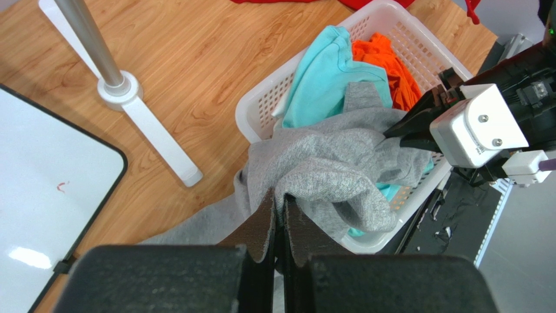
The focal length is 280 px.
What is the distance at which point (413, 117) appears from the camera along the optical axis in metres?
0.305

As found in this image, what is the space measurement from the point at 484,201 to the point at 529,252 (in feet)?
0.394

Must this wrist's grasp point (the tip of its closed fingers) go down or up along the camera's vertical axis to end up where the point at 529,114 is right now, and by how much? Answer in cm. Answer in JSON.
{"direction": "up", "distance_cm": 5.6}

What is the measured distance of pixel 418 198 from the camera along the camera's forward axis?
0.377 m

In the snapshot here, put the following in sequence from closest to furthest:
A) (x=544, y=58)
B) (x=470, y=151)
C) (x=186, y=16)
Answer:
(x=470, y=151), (x=544, y=58), (x=186, y=16)

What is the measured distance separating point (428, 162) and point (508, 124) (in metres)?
0.197

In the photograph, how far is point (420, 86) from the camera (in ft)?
1.681

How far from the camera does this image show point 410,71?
0.506m

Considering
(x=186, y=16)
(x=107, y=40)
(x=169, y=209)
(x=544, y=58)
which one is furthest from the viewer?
(x=186, y=16)

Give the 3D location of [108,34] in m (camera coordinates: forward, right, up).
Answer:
(0.464, -0.289, 0.206)

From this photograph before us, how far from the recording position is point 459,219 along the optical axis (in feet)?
1.640

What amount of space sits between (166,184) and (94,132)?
135 mm

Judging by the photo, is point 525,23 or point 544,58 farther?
point 525,23

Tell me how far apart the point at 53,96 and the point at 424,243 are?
640 millimetres

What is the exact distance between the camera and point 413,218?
1.635ft

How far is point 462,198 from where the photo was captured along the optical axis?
1.677 ft

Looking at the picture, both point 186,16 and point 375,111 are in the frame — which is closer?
point 375,111

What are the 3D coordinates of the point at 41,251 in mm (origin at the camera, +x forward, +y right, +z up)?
(335, -290, -111)

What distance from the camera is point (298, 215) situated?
0.341 ft

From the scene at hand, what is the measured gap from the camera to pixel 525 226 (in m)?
0.523

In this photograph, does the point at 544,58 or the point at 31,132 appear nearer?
the point at 544,58

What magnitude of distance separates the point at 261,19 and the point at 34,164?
0.420 meters

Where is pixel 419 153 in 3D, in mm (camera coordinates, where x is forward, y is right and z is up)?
(370, 182, 7)

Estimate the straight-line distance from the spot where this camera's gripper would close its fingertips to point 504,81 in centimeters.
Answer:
23.1

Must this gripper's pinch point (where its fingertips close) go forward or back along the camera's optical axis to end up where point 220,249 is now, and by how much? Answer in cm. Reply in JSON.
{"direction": "back", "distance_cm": 11.5}

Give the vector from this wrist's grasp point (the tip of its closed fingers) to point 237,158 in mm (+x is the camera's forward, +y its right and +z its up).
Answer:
(305, -70, 19)

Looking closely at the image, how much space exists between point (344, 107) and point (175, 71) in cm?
28.8
